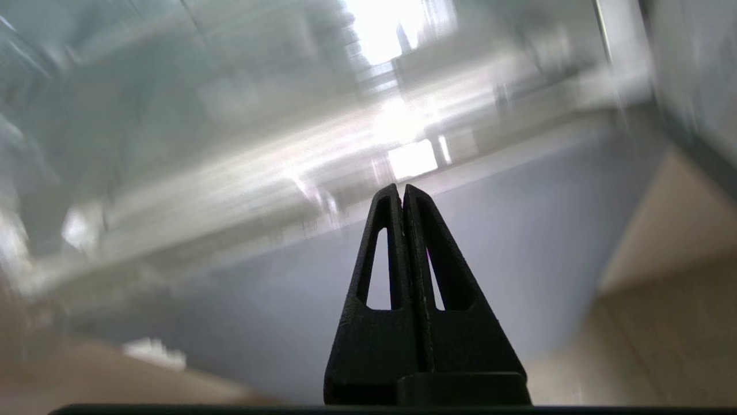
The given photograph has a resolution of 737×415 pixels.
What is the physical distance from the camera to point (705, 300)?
2.937 ft

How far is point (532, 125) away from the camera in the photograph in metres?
0.320

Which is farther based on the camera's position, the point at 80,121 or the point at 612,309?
the point at 612,309

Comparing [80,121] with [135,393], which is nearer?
[80,121]

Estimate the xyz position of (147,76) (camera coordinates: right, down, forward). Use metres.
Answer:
(-0.204, -0.119, 0.340)

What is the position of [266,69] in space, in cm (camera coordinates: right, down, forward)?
(-9.6, -12.8, 34.8)

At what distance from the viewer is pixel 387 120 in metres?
0.354

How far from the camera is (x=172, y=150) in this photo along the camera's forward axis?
0.353m

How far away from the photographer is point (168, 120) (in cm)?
34.8

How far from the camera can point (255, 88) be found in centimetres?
34.6

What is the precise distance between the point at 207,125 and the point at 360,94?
0.145 metres

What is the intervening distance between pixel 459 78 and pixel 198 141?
248 mm

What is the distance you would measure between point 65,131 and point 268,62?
0.193 m

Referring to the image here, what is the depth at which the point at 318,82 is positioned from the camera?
13.47 inches

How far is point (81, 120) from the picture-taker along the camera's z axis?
33.6 centimetres

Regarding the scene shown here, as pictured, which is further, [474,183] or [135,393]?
[135,393]

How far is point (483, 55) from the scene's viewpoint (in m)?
0.330

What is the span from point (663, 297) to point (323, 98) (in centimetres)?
102.1

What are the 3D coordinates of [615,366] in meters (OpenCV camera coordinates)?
(0.575, 0.376, 0.868)

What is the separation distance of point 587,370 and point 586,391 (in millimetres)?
46

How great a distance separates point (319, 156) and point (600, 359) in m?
0.897
